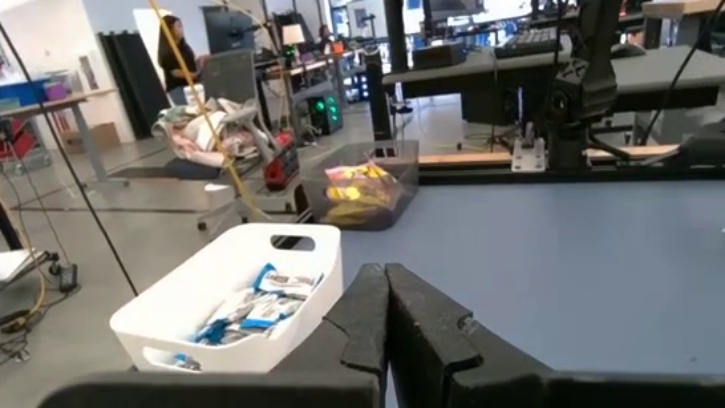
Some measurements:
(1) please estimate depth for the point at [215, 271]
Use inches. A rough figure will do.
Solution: around 18 in
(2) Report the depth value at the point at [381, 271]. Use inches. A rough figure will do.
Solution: around 4 in
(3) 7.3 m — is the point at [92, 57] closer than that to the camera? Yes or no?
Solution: yes
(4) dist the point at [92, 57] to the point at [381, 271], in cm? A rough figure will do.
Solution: around 591 cm
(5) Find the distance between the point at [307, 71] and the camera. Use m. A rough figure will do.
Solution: around 4.15 m
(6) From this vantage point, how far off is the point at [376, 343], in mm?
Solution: around 66 mm
